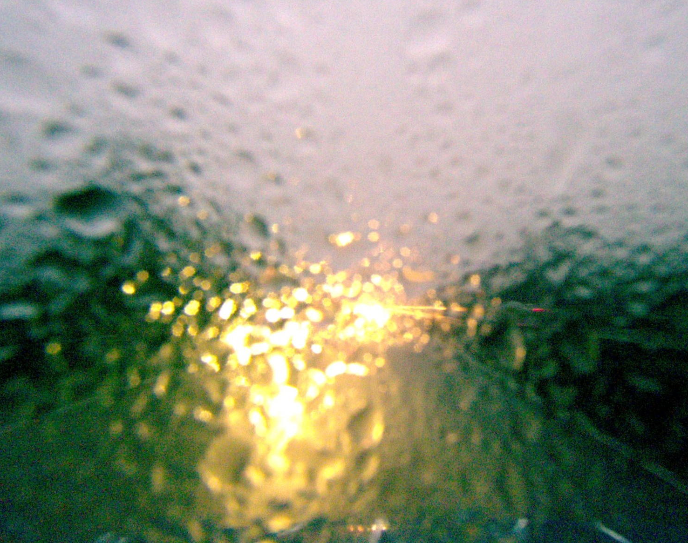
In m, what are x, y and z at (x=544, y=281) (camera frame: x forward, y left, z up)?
(50.91, -25.32, -1.33)

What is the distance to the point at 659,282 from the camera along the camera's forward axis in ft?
94.6

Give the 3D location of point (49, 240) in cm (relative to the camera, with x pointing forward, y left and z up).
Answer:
(2071, 1319, 127)

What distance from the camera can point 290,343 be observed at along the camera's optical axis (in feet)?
41.4

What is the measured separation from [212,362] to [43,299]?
8419mm

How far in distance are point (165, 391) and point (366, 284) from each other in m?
6.90

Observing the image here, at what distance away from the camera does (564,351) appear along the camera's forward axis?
25.1 ft

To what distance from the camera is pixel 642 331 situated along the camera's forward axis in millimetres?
5550

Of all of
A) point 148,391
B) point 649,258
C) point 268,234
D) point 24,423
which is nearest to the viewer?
point 24,423

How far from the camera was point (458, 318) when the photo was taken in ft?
67.3

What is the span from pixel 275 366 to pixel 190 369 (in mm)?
2383

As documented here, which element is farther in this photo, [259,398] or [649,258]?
[649,258]

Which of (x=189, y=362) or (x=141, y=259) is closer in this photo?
(x=189, y=362)

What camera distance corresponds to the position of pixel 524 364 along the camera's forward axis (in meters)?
9.78

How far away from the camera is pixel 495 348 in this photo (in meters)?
13.1

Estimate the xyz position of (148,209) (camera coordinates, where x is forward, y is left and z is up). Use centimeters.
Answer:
(2311, 982, 305)

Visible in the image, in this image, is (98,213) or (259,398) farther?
(98,213)

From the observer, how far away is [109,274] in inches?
890

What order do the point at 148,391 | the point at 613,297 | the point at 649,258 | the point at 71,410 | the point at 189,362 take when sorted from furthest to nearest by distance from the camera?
1. the point at 613,297
2. the point at 649,258
3. the point at 189,362
4. the point at 148,391
5. the point at 71,410

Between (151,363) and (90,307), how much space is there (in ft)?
31.8

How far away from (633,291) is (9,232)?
40.3 m

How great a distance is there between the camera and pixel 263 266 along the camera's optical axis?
4098 cm

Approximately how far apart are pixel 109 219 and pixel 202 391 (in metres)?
15.1
